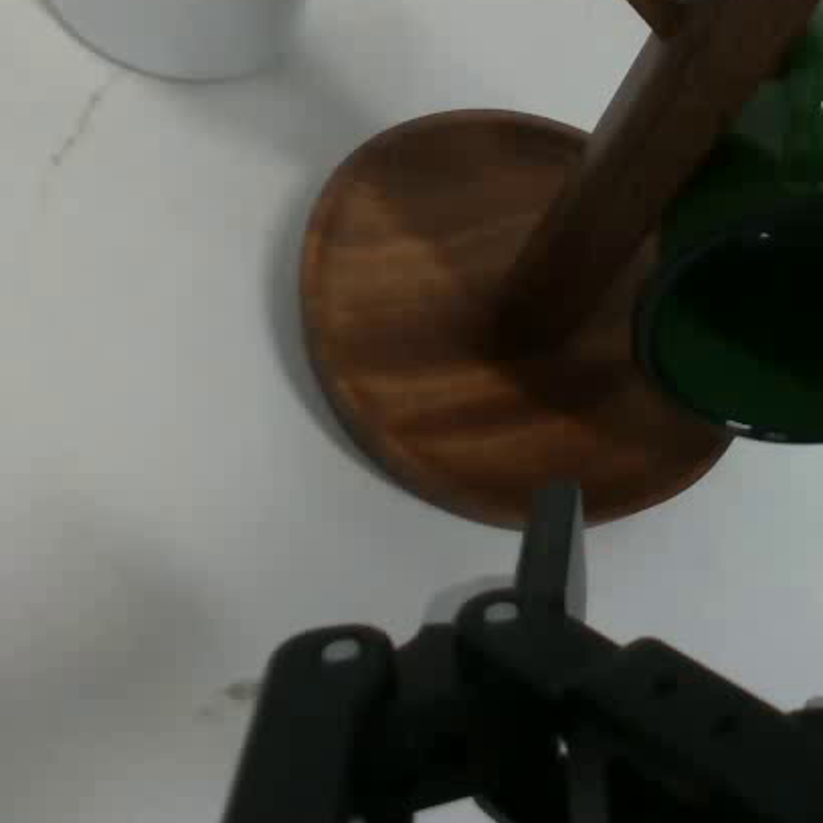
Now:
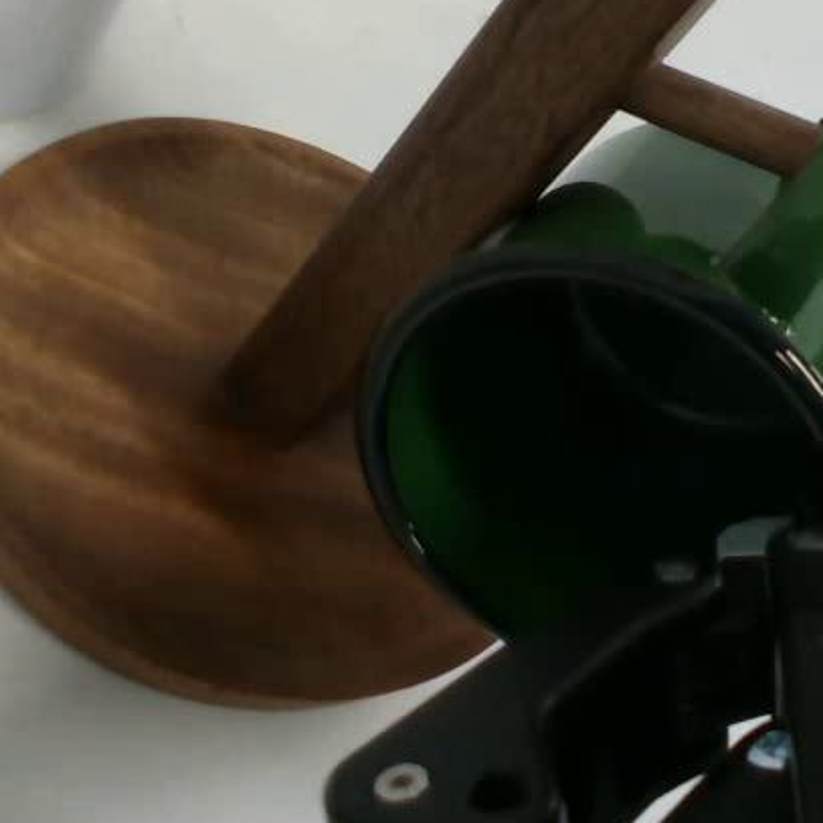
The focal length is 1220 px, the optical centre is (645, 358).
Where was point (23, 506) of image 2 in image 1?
[345, 348]
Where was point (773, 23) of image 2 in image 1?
out of view
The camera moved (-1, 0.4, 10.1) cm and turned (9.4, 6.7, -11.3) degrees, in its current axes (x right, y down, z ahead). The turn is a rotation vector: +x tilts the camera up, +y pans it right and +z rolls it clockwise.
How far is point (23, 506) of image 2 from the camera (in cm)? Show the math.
Same point in image 1: (345, 348)
Lens distortion: small
Corrected for the turn = (345, 348) rotated by (-9.4, -6.7, 11.3) degrees = (174, 476)
Disparity in x = 174 − 23 = 151 px
Pixels from centre = 174 − 645 = -471 px
Depth = (focal length × move right − pixels from centre × move ahead) / disparity = (1220 × (-1) − (-471) × 10.1) / 151 = (-1220 − (-4757.1)) / 151 = 3537.1 / 151 = 23.4 cm
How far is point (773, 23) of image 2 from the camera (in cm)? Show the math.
Same point in image 1: out of view, so can't triangulate
Depth ≈ 58.3 cm
